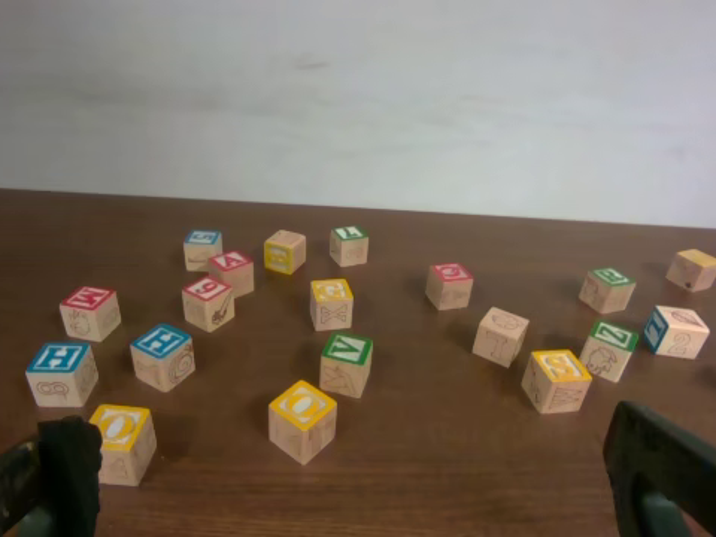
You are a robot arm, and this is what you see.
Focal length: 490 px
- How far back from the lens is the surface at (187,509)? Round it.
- Estimated at 10 in.
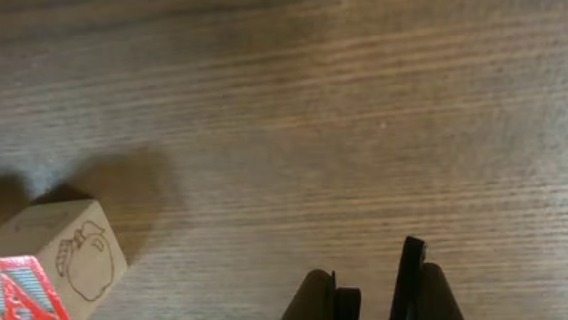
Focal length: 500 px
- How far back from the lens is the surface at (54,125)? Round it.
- Estimated at 7 in.
